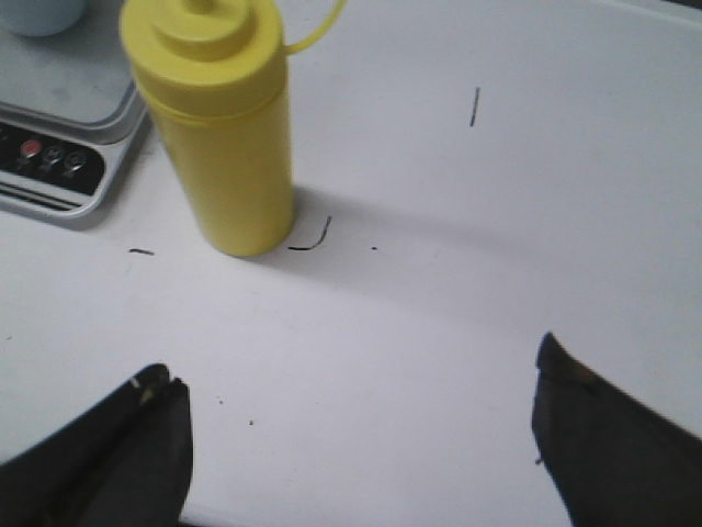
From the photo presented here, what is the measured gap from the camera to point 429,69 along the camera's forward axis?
420 mm

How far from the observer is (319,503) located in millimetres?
293

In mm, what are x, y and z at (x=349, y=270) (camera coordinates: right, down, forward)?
(1, 13, 348)

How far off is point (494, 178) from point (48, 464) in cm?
35.2

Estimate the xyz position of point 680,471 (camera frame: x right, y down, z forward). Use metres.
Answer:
(0.043, 0.029, 0.071)

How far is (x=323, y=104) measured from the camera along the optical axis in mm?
399

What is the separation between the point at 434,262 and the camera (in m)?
0.355

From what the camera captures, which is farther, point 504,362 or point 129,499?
point 504,362

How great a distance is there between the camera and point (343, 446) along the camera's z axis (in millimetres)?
305

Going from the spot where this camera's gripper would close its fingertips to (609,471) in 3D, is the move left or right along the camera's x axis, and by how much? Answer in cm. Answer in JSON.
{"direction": "right", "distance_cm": 3.8}

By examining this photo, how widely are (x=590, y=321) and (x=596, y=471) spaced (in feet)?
0.926

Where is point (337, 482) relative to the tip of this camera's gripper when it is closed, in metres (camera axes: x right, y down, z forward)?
(-0.009, 0.095, 0.181)

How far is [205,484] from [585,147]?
34.1cm

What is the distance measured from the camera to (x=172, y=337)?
32.1cm

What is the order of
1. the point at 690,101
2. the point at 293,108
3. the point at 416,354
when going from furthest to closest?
the point at 690,101 → the point at 293,108 → the point at 416,354

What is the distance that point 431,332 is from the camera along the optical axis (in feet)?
1.104

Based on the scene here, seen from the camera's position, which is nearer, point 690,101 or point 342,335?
point 342,335

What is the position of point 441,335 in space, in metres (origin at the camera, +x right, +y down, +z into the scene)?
(0.058, 0.053, 0.336)

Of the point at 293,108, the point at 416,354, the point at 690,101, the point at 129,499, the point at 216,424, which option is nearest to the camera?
the point at 129,499

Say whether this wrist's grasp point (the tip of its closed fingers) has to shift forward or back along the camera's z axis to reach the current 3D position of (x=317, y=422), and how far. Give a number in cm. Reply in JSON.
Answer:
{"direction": "forward", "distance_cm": 19.2}

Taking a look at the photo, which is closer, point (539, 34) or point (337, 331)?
point (337, 331)

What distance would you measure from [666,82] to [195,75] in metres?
0.396

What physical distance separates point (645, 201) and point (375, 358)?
228mm

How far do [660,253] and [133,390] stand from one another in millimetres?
374

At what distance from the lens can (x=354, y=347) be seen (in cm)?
32.8

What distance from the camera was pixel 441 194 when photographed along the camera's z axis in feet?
1.235

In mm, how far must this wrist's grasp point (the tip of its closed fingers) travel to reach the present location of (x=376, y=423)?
207
